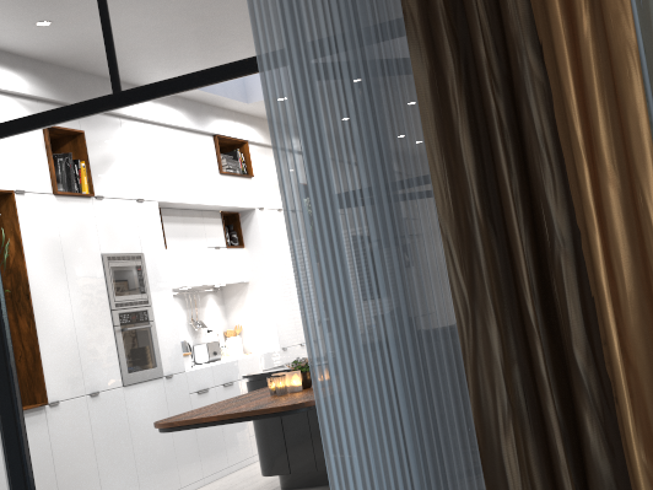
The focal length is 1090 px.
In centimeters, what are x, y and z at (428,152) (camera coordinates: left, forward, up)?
(-30, 314, 27)

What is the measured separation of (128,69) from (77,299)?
412 cm

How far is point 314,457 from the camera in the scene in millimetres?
7744

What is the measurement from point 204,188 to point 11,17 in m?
5.88

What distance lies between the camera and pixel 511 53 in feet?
10.3

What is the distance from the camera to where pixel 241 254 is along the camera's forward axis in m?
11.0

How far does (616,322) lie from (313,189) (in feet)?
3.35

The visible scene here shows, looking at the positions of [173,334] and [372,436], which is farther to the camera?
[173,334]

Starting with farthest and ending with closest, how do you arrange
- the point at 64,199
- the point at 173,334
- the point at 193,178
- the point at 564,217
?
the point at 193,178, the point at 173,334, the point at 64,199, the point at 564,217

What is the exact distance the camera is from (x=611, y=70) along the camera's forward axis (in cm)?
306

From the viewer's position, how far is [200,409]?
21.5 feet

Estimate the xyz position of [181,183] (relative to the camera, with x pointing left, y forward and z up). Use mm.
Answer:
(1272, 9589, 536)

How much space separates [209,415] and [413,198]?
2.99 meters

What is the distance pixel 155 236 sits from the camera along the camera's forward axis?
8993 millimetres

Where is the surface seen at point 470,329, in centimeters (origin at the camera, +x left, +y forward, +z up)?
(-41, 308, -24)

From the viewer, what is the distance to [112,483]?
7766 millimetres

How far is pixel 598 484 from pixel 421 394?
1.94 ft

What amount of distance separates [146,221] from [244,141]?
232cm

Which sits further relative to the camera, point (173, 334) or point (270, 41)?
point (173, 334)

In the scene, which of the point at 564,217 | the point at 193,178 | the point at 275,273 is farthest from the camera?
the point at 275,273

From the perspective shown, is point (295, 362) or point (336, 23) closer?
point (336, 23)

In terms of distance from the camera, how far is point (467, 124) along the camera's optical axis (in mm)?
3146

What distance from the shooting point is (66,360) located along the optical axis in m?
7.54
